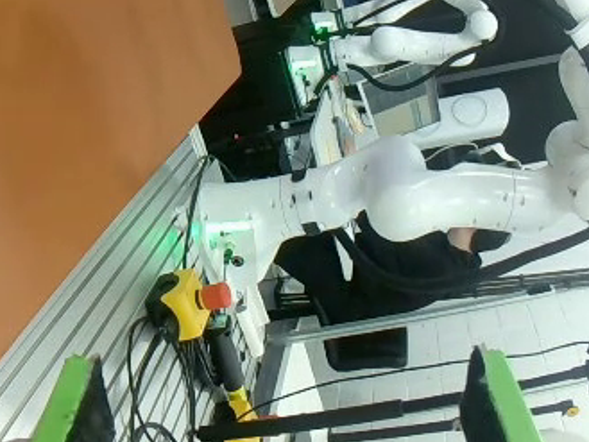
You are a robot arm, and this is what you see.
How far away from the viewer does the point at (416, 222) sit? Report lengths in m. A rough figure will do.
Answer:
Around 1.02 m
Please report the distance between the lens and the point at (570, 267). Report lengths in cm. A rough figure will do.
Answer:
Around 355 cm
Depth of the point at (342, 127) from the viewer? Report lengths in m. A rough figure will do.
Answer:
Around 2.86 m
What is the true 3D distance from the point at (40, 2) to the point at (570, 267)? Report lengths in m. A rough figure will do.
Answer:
Around 3.55 m
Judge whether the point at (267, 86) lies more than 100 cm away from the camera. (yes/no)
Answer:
Yes
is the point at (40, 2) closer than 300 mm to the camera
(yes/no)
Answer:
No
